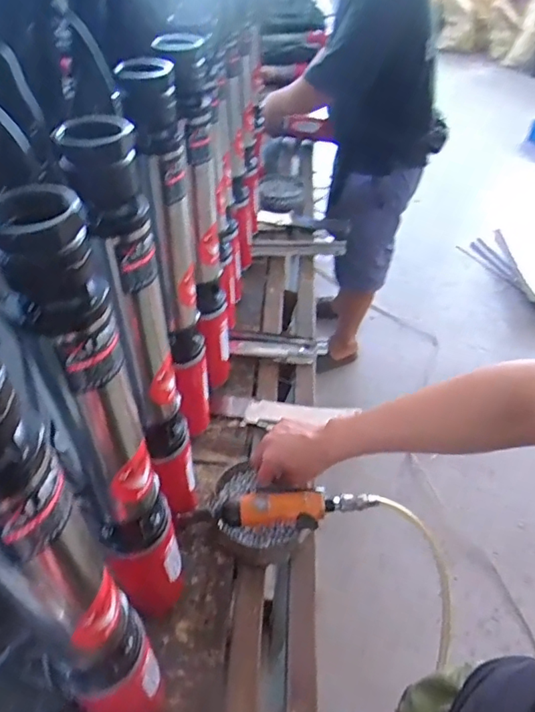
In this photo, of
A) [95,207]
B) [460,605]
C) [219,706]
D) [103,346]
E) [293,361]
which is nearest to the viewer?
[103,346]

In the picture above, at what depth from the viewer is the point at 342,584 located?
60.52 inches

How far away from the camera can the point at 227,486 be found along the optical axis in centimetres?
75.2

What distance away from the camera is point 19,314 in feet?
1.074

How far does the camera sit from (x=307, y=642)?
0.627m

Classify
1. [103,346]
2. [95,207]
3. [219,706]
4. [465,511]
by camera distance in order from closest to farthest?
[103,346] < [95,207] < [219,706] < [465,511]

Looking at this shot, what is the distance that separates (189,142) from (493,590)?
152.8 cm

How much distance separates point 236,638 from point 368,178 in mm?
1517

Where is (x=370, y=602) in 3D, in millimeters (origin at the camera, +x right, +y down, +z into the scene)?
(299, 714, 1517)

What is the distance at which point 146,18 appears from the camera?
86.8cm

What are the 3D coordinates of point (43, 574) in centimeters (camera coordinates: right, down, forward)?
(-14.7, 14.3, 34.4)

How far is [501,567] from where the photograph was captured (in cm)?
161.0

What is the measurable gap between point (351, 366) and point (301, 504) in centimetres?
164.2

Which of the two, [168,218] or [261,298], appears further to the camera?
[261,298]

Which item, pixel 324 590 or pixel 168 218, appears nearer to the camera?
pixel 168 218

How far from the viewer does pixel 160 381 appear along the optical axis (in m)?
0.547

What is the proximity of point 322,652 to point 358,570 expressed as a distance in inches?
11.69

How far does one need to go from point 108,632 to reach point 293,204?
48.49 inches

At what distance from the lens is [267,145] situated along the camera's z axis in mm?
1827

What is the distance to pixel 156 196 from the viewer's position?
566 millimetres

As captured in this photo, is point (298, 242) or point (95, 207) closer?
point (95, 207)

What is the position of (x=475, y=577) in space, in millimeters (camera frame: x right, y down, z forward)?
(628, 671, 1585)

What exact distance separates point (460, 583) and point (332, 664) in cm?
48.1
